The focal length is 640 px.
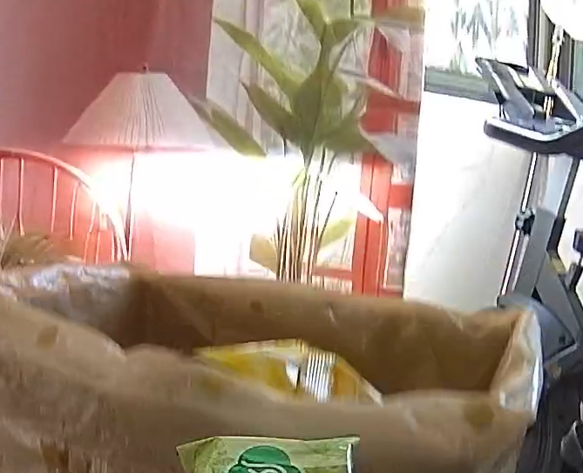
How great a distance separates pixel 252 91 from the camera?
1058 millimetres

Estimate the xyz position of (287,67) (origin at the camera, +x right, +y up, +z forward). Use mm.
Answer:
(-6, 286, 1071)

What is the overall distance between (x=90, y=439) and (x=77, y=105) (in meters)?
0.820

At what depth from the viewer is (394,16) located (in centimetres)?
111.0

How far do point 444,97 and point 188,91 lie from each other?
727 mm

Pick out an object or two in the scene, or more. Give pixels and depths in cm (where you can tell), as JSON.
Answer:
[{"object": "exercise bike", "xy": [566, 312], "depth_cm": 112.3}, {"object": "yellow bag", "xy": [286, 369]}]

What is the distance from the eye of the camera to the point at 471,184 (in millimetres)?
1566

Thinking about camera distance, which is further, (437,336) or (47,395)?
(437,336)

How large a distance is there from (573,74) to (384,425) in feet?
5.746

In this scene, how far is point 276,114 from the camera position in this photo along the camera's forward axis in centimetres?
107.7

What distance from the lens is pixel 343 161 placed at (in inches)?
44.28

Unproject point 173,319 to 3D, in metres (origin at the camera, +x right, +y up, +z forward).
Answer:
(-0.086, -0.059, 0.467)

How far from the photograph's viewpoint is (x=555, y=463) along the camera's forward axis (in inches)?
42.97

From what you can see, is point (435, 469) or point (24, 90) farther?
point (24, 90)

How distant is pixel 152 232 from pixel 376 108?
17.40 inches

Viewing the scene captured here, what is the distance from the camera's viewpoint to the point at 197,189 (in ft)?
3.459

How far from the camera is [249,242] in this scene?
3.598 feet

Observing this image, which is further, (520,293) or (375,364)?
(520,293)
